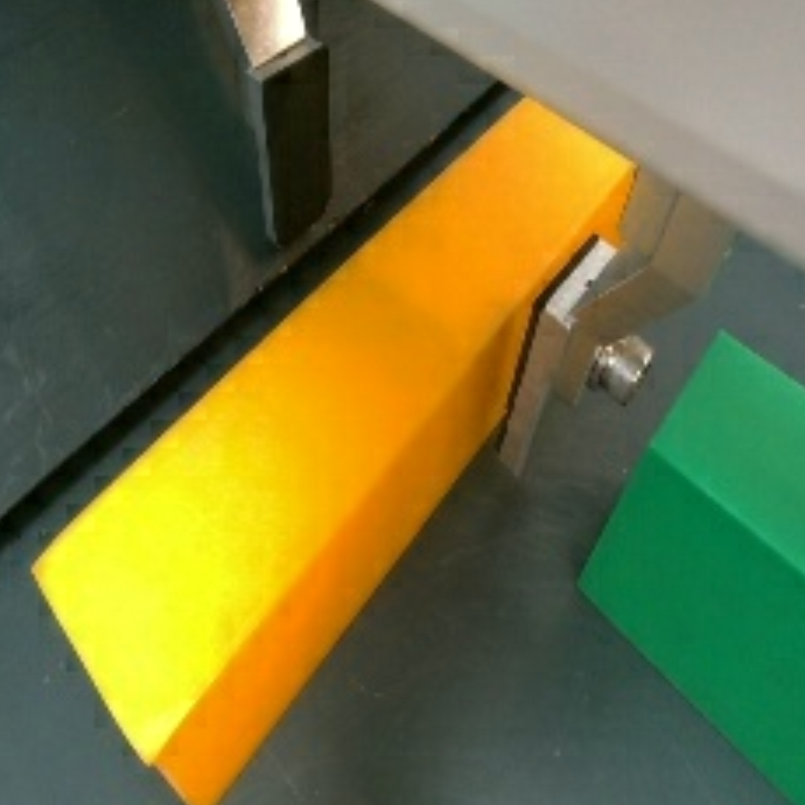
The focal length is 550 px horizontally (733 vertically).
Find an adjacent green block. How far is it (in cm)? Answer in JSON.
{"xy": [708, 561], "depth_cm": 9.7}
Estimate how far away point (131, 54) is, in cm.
14.9
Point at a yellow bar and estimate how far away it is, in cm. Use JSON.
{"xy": [211, 579], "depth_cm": 9.5}
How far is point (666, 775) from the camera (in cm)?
11.3
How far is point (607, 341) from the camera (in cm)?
10.3
